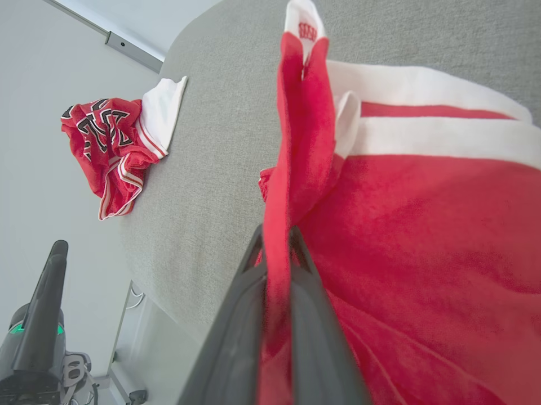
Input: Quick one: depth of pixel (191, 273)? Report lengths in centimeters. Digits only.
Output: 31.9
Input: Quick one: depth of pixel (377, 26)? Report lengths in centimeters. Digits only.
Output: 19.8
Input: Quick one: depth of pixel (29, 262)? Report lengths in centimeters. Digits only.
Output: 73.2
